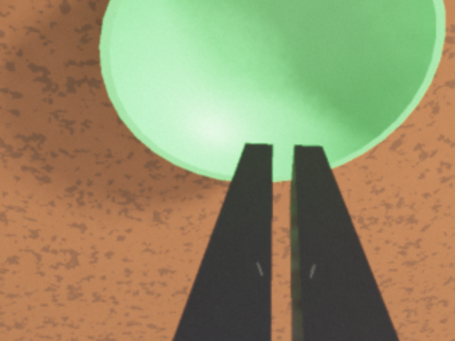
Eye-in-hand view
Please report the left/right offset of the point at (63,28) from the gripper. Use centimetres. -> Just about 8.2 cm left.
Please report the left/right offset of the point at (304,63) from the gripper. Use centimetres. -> Just about 1.0 cm right.
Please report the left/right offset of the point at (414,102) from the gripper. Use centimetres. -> Just about 5.1 cm right.
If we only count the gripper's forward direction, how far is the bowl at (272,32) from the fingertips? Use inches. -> It's 3.6 in.
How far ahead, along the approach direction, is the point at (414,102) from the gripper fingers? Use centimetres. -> About 7.2 cm.
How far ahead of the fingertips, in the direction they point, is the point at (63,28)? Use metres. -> The point at (63,28) is 0.084 m ahead.
